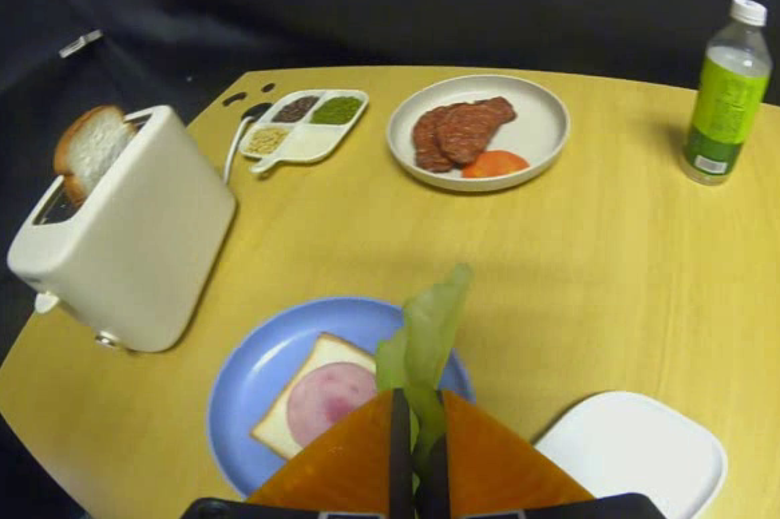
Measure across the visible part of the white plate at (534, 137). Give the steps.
True size: about 20.3 cm
Edges: (387, 133), (567, 133)
Size in pixels = 567 - 387 = 180 px
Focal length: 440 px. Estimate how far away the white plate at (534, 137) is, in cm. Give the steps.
Depth = focal length * true size / size in pixels = 440 * 20.3 / 180 = 49.6 cm
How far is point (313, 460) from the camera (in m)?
0.093
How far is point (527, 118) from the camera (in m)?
0.487
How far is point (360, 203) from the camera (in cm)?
44.7
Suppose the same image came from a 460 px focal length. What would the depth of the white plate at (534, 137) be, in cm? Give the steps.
Depth = focal length * true size / size in pixels = 460 * 20.3 / 180 = 51.9 cm
